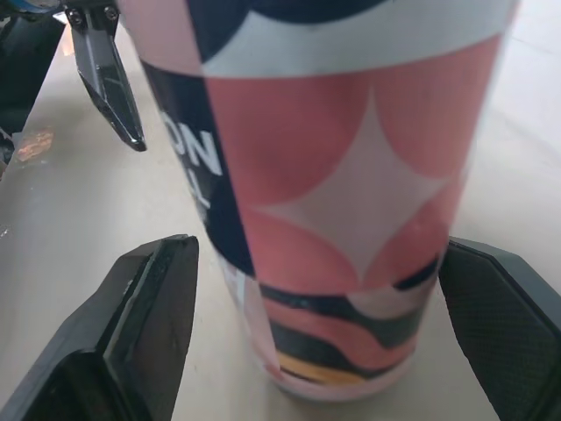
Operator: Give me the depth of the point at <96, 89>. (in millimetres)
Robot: 136
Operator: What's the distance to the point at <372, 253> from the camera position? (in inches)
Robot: 2.5
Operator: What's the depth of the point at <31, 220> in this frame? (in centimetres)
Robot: 18.3
